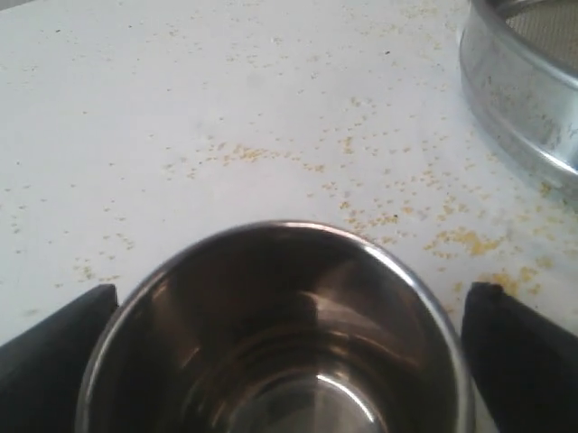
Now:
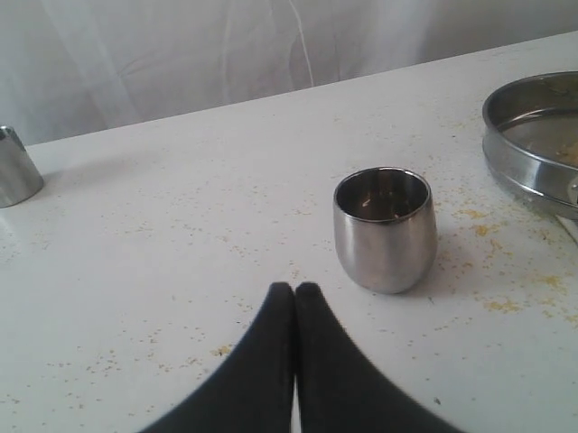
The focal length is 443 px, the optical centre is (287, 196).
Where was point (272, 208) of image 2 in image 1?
[28, 270]
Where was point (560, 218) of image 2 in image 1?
out of view
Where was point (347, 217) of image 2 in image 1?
out of view
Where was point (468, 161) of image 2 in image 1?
[426, 106]
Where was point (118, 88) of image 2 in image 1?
out of view
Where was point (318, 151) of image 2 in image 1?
[141, 103]
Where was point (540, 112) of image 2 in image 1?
out of view
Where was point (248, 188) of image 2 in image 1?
out of view
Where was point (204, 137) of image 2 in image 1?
out of view
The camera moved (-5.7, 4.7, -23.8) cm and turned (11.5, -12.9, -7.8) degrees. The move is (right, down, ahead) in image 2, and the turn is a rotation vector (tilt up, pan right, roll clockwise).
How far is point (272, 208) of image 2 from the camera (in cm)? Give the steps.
In image 1: (28, 270)
Lens distortion: small
With the camera's turn undone = (28, 270) rotated by (-11.5, 12.9, 7.8) degrees = (127, 325)
Parallax in x = 127 - 272 = -145 px
Pixels from centre = 127 - 287 = -160 px
Depth = (focal length · move right - pixels from centre · move ahead) / parallax = (443 · (-5.7) - (-160) · (-23.8)) / (-145) = (-2525.1 - 3808) / (-145) = -6333.1 / (-145) = 43.7 cm
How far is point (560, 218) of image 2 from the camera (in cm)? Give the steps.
In image 1: out of view, so can't triangulate
Depth by eye ≈ 35.5 cm
